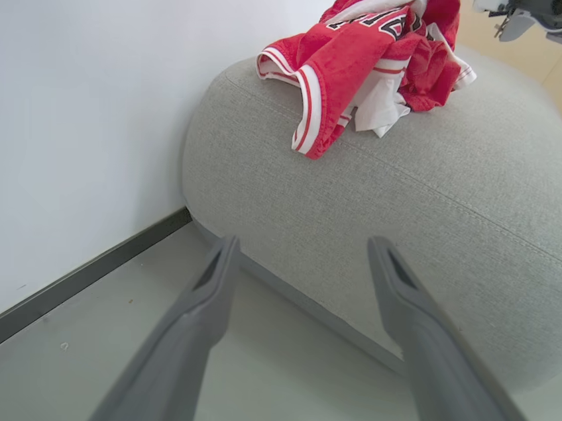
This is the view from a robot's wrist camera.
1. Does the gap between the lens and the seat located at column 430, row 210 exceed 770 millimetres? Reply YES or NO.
NO
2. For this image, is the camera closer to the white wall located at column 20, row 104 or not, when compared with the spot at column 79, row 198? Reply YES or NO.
YES
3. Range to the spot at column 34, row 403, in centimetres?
~37.3 centimetres
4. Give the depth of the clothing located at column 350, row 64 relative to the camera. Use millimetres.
~277 millimetres
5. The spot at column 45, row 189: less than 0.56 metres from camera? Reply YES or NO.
YES
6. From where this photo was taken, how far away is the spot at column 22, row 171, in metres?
~0.339 metres
